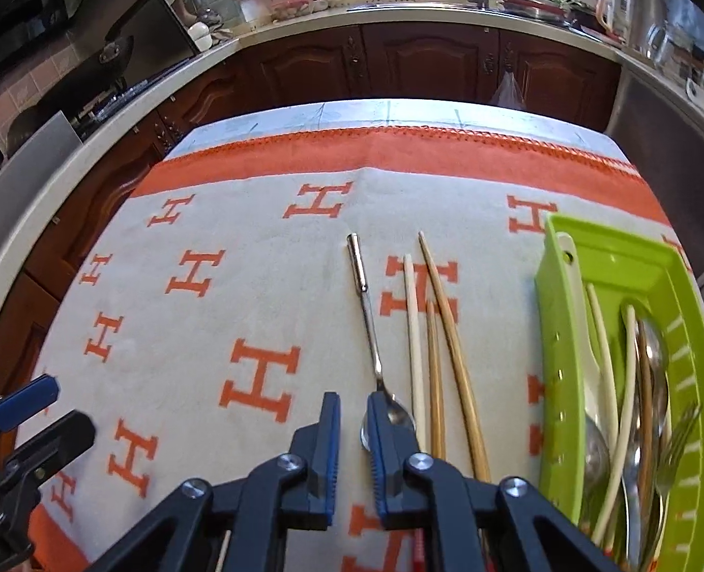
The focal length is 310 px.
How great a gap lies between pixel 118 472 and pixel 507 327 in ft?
0.885

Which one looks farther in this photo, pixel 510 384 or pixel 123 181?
pixel 123 181

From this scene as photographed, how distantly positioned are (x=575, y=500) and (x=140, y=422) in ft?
0.795

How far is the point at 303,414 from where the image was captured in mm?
151

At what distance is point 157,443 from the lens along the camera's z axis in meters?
0.149

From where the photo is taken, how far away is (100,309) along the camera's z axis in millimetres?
226

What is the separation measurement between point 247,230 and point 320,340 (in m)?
0.121

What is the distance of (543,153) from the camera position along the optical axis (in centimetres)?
25.8

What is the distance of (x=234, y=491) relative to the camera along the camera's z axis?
64 millimetres

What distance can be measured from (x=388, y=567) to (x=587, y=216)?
0.285 metres

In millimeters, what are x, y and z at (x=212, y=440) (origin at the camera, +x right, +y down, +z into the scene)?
(-80, 85, 148)

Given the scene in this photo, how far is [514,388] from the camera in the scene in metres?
0.142

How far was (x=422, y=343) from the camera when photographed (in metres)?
0.164

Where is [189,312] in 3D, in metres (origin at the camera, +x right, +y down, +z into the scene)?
(-0.117, 0.017, 0.203)

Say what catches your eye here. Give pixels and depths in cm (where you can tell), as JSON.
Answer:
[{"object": "green tray", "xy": [561, 326], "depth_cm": 12.4}, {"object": "metal spoon", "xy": [370, 326], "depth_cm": 17.3}, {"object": "orange-and-cream H-patterned cloth", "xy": [260, 295], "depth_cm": 20.0}, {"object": "steel appliance", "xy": [677, 138]}]

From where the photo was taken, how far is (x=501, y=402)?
0.454 feet

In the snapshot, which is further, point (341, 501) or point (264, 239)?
point (264, 239)

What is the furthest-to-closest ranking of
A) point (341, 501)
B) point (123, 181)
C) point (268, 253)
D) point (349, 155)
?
point (123, 181)
point (349, 155)
point (268, 253)
point (341, 501)
